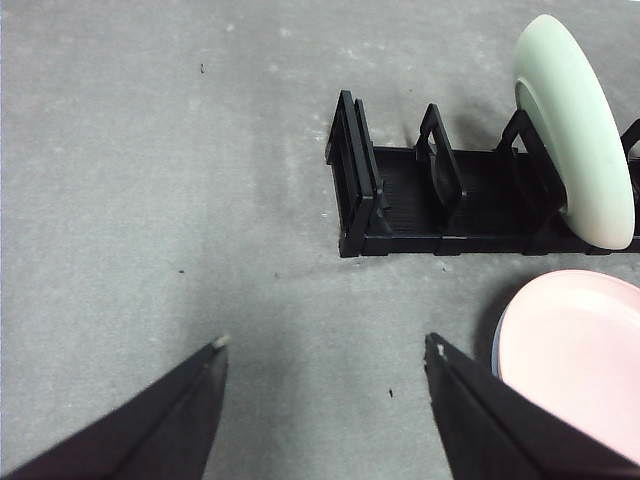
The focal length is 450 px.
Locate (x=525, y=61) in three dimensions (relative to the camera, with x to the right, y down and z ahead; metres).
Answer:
(0.151, -0.137, 0.348)

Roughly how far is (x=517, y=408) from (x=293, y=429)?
0.241 metres

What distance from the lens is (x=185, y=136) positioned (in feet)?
1.405

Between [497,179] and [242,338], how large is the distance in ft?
0.961

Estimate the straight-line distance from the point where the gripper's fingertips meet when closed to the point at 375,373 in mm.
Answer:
219

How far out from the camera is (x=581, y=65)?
29.9 cm

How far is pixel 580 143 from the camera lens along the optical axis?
11.96 inches

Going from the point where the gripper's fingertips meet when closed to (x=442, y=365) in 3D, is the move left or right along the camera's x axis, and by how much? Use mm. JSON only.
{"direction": "right", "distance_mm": 25}

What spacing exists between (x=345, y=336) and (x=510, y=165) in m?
0.238

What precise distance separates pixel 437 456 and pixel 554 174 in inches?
9.08

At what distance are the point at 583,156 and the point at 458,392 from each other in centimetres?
26.9

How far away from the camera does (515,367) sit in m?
0.341

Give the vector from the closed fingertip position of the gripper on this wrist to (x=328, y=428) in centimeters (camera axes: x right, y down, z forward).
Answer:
(0.0, 9.5, 17.9)

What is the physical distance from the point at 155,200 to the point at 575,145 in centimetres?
32.2

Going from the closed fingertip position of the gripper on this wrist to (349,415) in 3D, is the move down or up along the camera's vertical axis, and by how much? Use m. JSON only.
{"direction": "down", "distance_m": 0.089}

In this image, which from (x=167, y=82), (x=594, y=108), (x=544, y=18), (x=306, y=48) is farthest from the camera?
(x=306, y=48)

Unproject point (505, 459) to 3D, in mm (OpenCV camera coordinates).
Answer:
(30, 37, 78)

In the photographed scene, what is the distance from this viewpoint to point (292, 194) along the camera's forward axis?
1.345ft

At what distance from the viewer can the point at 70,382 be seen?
29.2cm

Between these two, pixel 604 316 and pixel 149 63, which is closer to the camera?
pixel 604 316

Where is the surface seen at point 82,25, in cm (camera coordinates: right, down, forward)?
(-26.6, -23.3, 49.4)

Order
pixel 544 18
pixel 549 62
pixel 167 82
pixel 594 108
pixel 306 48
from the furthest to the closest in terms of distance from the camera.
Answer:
pixel 306 48 > pixel 167 82 > pixel 544 18 > pixel 549 62 > pixel 594 108

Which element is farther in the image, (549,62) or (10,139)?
(10,139)

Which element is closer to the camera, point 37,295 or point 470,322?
point 37,295

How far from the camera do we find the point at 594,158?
0.980 ft

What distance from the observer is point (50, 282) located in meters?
0.327

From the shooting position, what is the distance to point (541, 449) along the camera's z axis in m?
0.071
